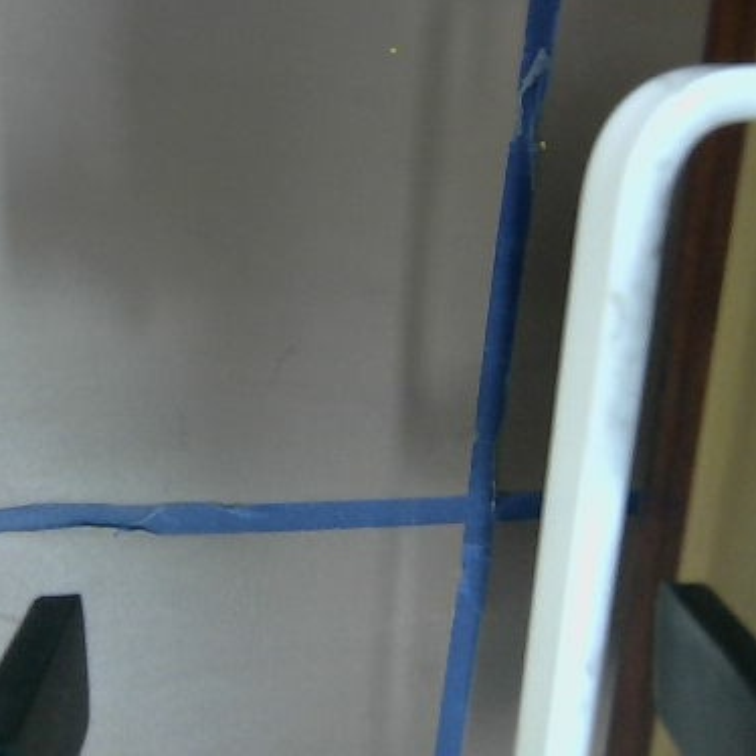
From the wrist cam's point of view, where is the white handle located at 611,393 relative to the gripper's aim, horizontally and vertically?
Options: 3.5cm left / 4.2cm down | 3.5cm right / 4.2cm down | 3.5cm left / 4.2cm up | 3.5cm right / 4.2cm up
3.5cm right / 4.2cm up
